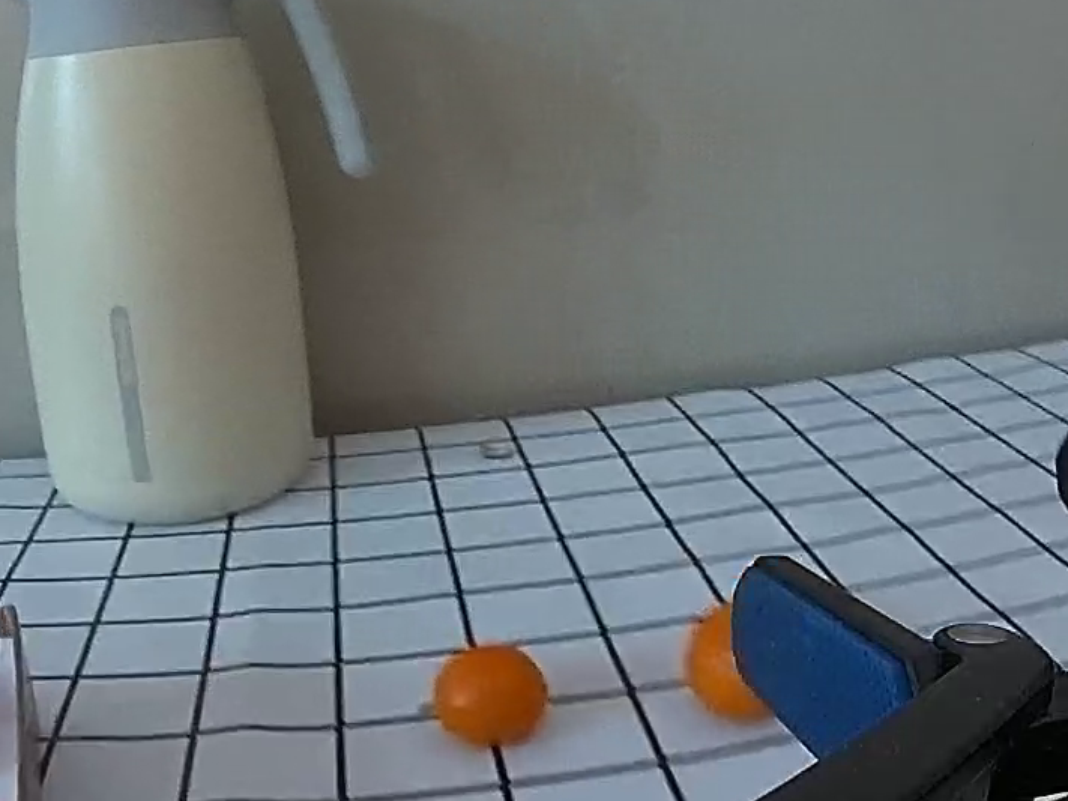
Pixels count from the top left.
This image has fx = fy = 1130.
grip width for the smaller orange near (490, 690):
35 mm
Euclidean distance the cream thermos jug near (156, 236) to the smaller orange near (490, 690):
253 mm
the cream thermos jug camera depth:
484 mm
